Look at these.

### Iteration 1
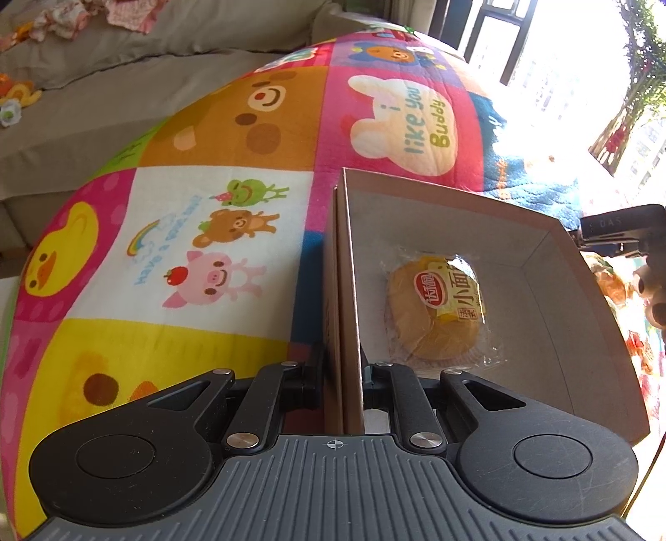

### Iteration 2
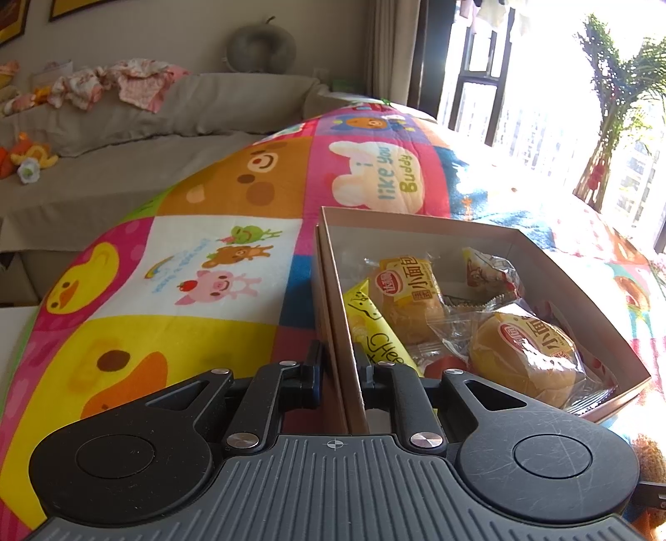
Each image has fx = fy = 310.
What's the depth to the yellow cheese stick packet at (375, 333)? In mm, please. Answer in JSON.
{"value_mm": 173}

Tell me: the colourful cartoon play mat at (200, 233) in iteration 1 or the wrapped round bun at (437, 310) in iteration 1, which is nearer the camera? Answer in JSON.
{"value": "wrapped round bun"}

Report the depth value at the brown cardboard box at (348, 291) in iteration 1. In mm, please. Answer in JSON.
{"value_mm": 123}

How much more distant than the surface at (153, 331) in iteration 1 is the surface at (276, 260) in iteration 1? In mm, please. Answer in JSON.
{"value_mm": 47}

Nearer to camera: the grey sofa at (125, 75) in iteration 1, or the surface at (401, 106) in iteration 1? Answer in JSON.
{"value": "surface at (401, 106) in iteration 1"}

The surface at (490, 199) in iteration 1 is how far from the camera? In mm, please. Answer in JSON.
{"value_mm": 196}

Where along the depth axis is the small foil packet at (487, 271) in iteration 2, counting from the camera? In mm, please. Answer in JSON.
{"value_mm": 216}

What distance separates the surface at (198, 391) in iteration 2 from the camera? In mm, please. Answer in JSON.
{"value_mm": 77}

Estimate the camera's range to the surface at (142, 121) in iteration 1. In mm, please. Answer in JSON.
{"value_mm": 521}

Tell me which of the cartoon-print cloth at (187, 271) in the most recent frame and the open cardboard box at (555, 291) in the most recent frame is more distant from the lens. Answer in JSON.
{"value": "cartoon-print cloth"}

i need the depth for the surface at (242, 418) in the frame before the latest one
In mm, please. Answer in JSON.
{"value_mm": 67}

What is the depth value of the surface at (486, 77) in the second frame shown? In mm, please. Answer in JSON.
{"value_mm": 2402}

